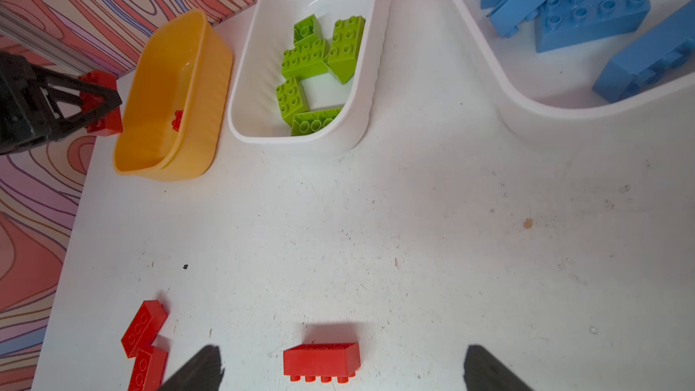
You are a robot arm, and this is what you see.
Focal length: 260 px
Which edge of the image, right or left, should be trimmed inward to remove the blue brick near 600,11 while keeping the red lego near 326,360? -> right
If the aim is to nudge the blue brick near 600,11 so it ends up further from the red lego near 326,360, should the gripper contact the blue brick near 600,11 on its right or left side from the camera's perspective? -> left
